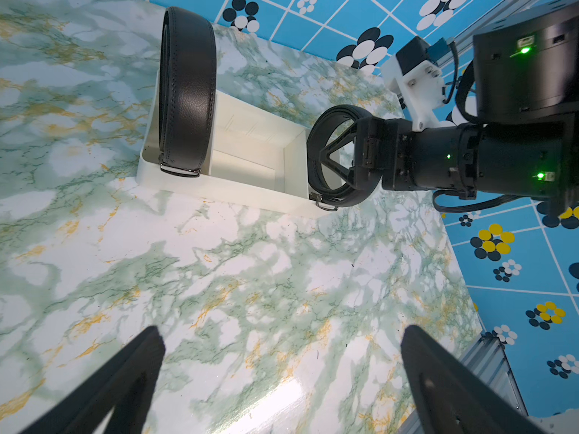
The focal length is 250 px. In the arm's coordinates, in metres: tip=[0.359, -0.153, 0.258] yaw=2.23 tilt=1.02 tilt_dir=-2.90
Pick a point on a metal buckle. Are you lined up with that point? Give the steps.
Metal buckle: at (177, 171)
Going straight down, the gripper lands at: (161, 326)
Error right in the picture ≈ -0.023 m, ignoring height (the point only appears right of the landing spot because of the viewpoint)
Error up in the picture ≈ 0.139 m
Picture right, in the arm's axes = (cos(yaw), sin(yaw)) = (cos(2.23), sin(2.23)) = (-0.612, 0.790)
Picture up, in the arm's axes = (-sin(yaw), cos(yaw)) = (-0.790, -0.612)
Move = error right × picture right + error up × picture up = -0.023 × (-0.612, 0.790) + 0.139 × (-0.790, -0.612) = (-0.096, -0.103) m
New position = tip + move = (0.359, -0.153) + (-0.096, -0.103) = (0.263, -0.256) m
Distance to move = √((-0.096)² + (-0.103)²) = 0.141 m
Lined up (within 0.02 m)? 0.141 ≥ 0.02, so no
